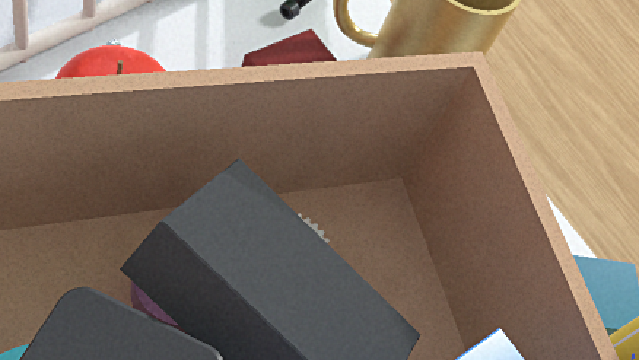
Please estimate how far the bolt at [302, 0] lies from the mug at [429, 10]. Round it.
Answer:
0.13 m
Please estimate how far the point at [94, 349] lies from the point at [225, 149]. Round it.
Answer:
0.14 m
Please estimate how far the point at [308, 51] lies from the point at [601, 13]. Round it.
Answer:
1.40 m
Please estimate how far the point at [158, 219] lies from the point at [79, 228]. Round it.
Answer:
0.04 m
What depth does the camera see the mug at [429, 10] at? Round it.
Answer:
0.49 m
